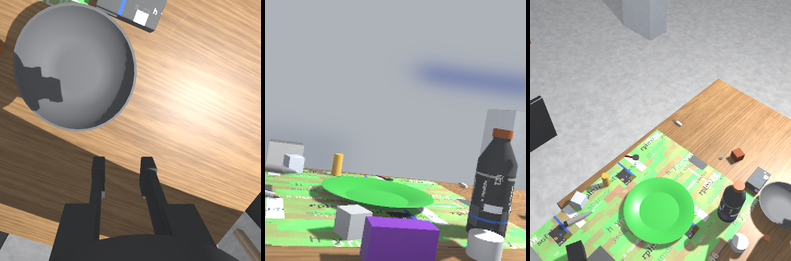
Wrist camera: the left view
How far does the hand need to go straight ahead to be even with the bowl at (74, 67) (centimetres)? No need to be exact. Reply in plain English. Moving straight along its axis, the tool tip reaches the level of the bowl at (74, 67) after 16 cm.
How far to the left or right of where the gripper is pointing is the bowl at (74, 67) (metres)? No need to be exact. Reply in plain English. Relative to the jaws, the side-to-side position of the bowl at (74, 67) is 0.06 m left.
